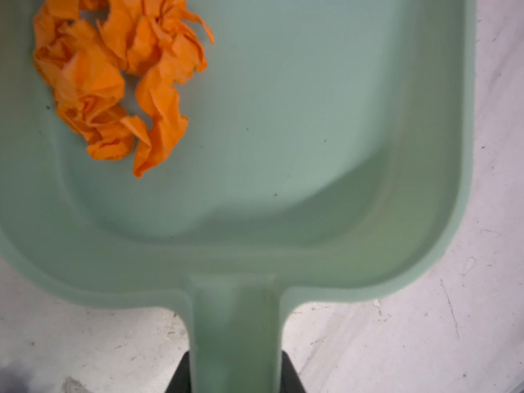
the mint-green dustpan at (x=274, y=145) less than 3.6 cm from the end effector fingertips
no
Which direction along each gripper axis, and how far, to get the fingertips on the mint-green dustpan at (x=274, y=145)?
right by 1.6 cm / up by 6.4 cm / forward by 4.0 cm
